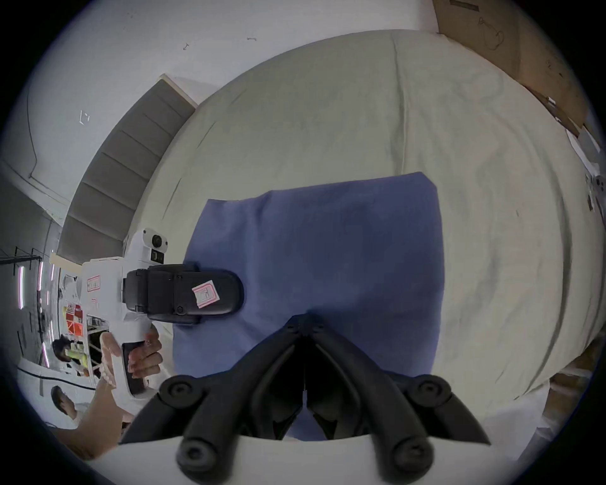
Q1. What is the true 3D distance from the spot at (206, 130) to the spot at (453, 269)? (Unit: millimetres) Roughly is fine.
A1. Measured point to point, the spot at (206, 130) and the spot at (453, 269) are 631 millimeters apart.

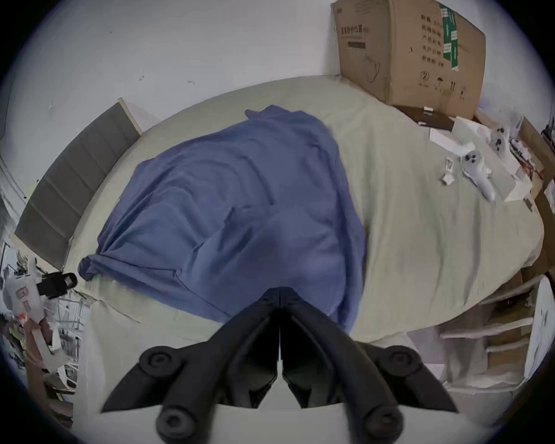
Q2. What is the true 3D distance from the spot at (310, 120) to the spot at (409, 182)? (Unit: millimetres) Roughly is fine.
A2. Measured point to point, the spot at (310, 120) and the spot at (409, 182) are 261 millimeters apart.

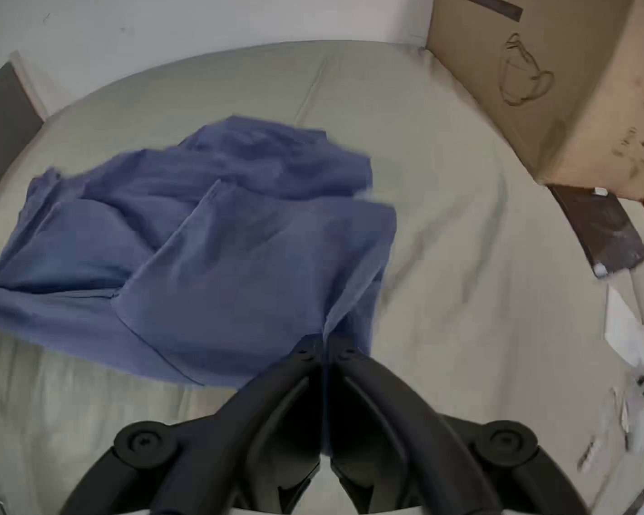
Q3. What is the true 3D distance from the spot at (385, 196) to the spot at (359, 90)? (Unit: millimetres) Roughly is fine.
A3. Measured point to point, the spot at (385, 196) and the spot at (359, 90) are 254 millimeters apart.

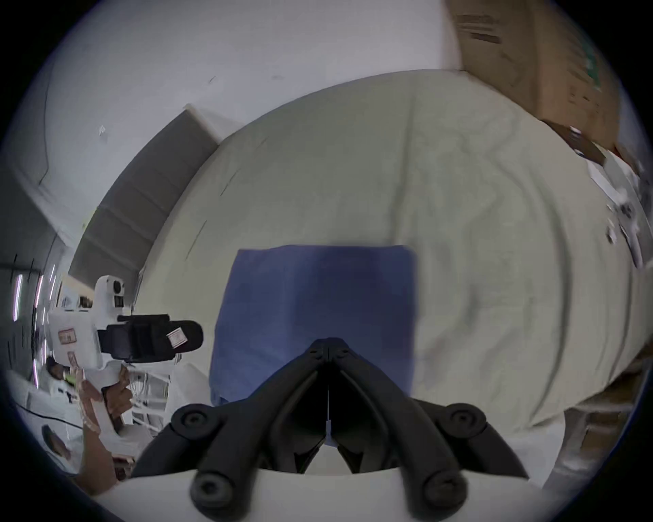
Q4. What is the true 3D distance from the spot at (320, 163) to the spot at (243, 277)? (Unit: millimetres) Roughly is fine.
A4. Measured point to point, the spot at (320, 163) and the spot at (243, 277) are 254 millimeters apart.

